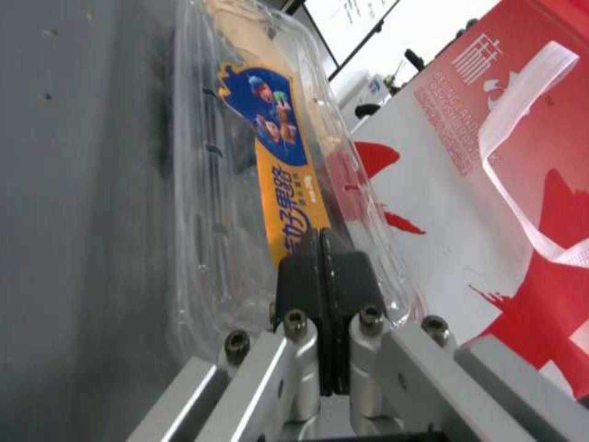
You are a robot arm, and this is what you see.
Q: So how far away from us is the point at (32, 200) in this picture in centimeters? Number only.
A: 9.5
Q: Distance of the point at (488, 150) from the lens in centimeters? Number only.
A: 24.8
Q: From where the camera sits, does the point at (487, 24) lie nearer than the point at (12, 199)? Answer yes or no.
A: No
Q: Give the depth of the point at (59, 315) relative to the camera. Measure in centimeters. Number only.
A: 8.7
